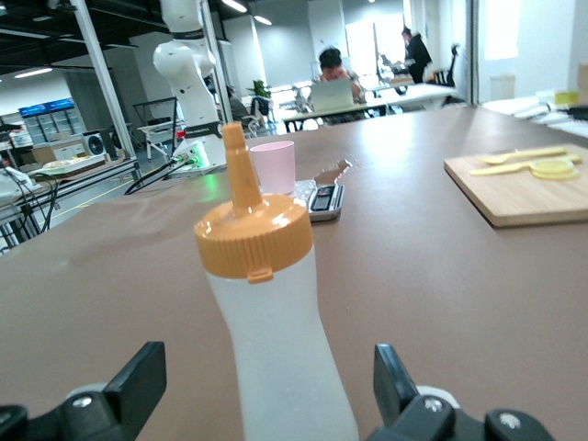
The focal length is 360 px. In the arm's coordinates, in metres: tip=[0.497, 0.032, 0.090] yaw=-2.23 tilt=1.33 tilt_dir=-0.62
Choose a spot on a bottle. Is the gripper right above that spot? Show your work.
Bottle: at (255, 247)
Going straight down, the gripper lands at: (272, 351)
Error right in the picture ≈ 0.006 m (as if seen from straight overhead; perspective puts the point's pixel left of the landing spot)
Error up in the picture ≈ -0.006 m (as if seen from straight overhead; perspective puts the point's pixel above the landing spot)
Picture right, in the arm's axes = (cos(yaw), sin(yaw)) = (cos(-2.23), sin(-2.23)) = (-0.612, -0.790)
Picture up, in the arm's axes = (-sin(yaw), cos(yaw)) = (0.790, -0.612)
Move = error right × picture right + error up × picture up = 0.006 × (-0.612, -0.790) + (-0.006) × (0.790, -0.612) = (-0.008, -0.001) m
Goal = tip + move = (0.497, 0.032) + (-0.008, -0.001) = (0.489, 0.031) m
Length of the move = √((-0.008)² + (-0.001)²) = 0.008 m
Lined up (within 0.02 m)? 0.008 < 0.02, so yes
